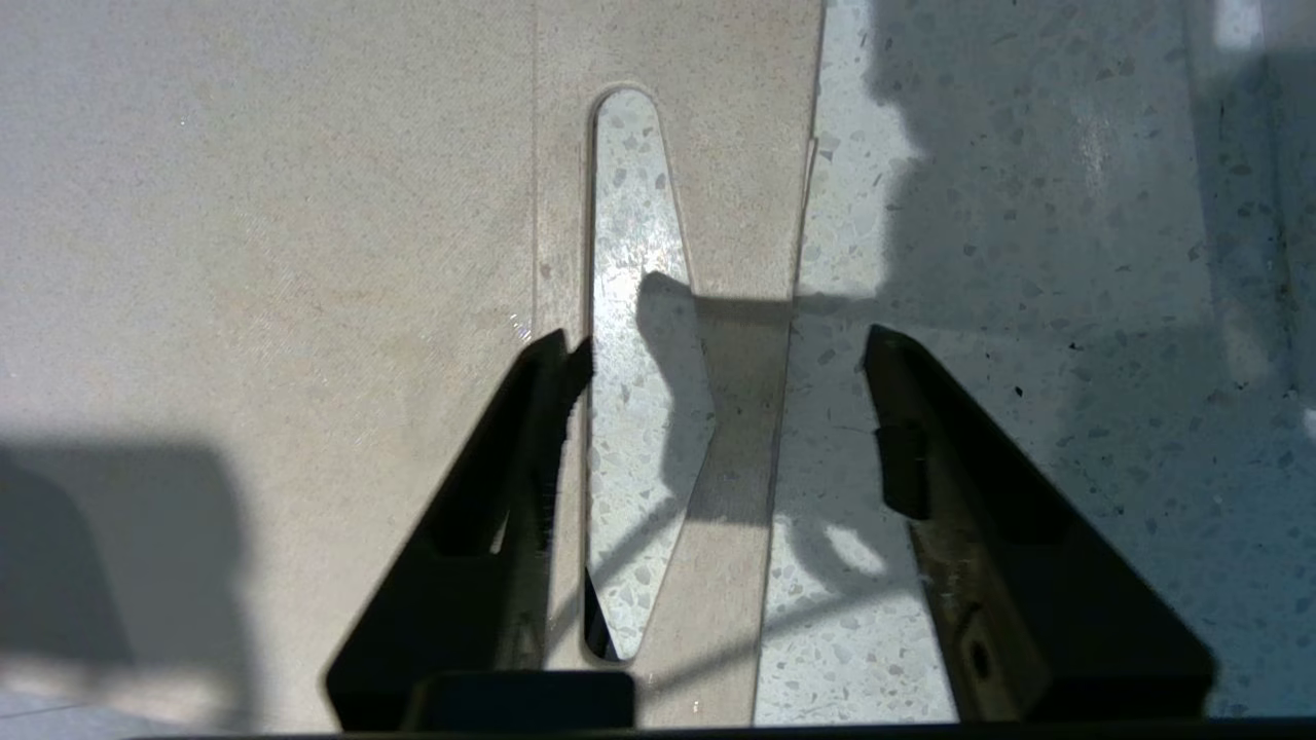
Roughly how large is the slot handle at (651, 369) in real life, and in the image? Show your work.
Actual size ≈ 13.0 cm
Opposite edges: (648, 618), (655, 109)
Size in the image = √((655 − 648)² + (618 − 109)²) = 509 px
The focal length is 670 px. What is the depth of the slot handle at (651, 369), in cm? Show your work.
Distance from the camera = focal length × actual size ÷ size in the image = 670 × 13.0 ÷ 509 = 17.1 cm
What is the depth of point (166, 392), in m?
0.186
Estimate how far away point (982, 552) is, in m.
0.071
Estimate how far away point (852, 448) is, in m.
0.161
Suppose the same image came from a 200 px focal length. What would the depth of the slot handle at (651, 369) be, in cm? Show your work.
Distance from the camera = focal length × actual size ÷ size in the image = 200 × 13.0 ÷ 509 = 5.1 cm
